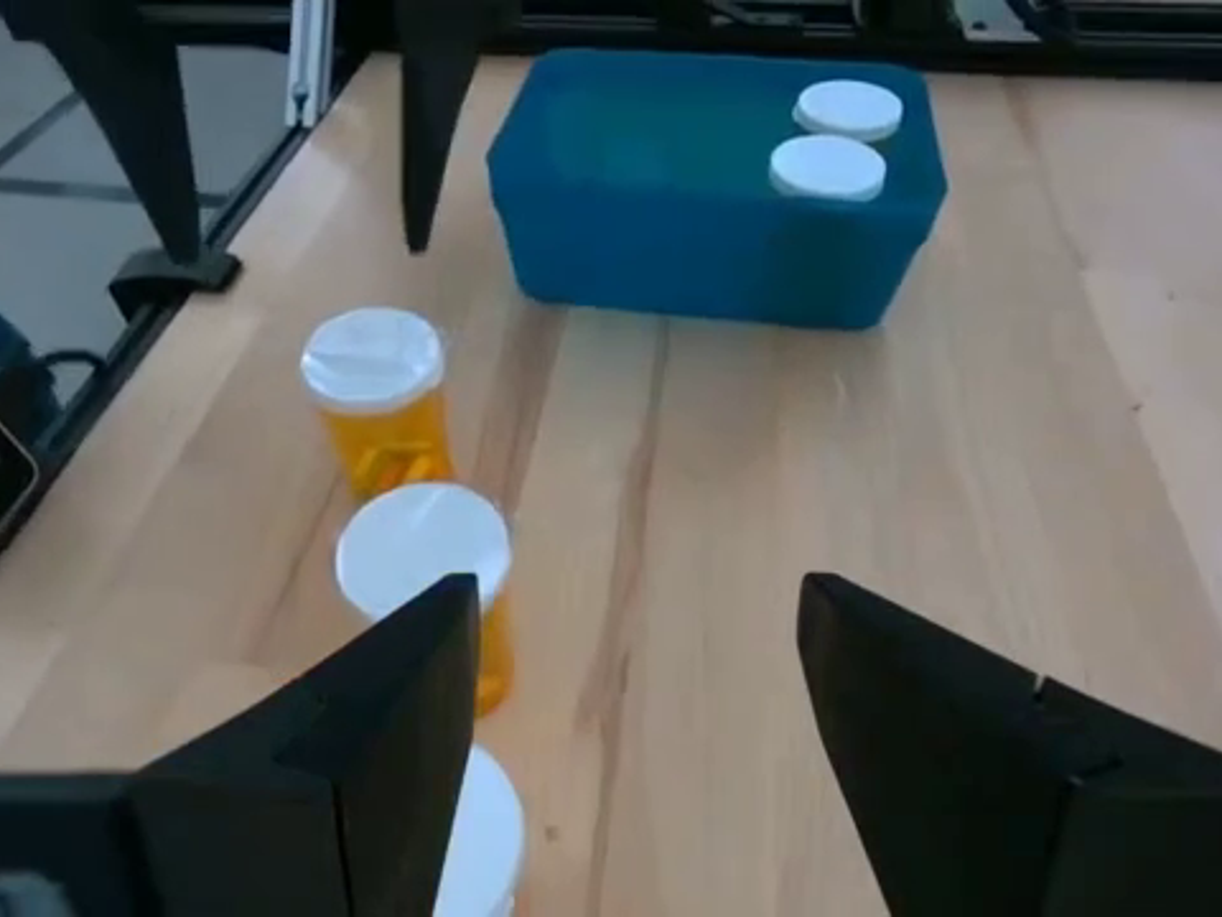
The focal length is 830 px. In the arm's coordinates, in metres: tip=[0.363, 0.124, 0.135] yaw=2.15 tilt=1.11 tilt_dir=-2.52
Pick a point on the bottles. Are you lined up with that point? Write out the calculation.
Bottles: at (380, 393)
Going straight down, the gripper lands at: (638, 913)
Offset right in the picture: about -0.071 m
Offset up in the picture: about 0.129 m
Picture right, in the arm's axes = (cos(yaw), sin(yaw)) = (cos(2.15), sin(2.15)) = (-0.547, 0.837)
Picture up, in the arm's axes = (-sin(yaw), cos(yaw)) = (-0.837, -0.547)
Move = offset right * picture right + offset up * picture up = -0.071 * (-0.547, 0.837) + 0.129 * (-0.837, -0.547) = (-0.069, -0.130) m
Goal = tip + move = (0.363, 0.124) + (-0.069, -0.130) = (0.294, -0.006) m
Length of the move = sqrt((-0.069)^2 + (-0.130)^2) = 0.147 m
Lined up (within 0.02 m)? 0.147 >= 0.02, so no
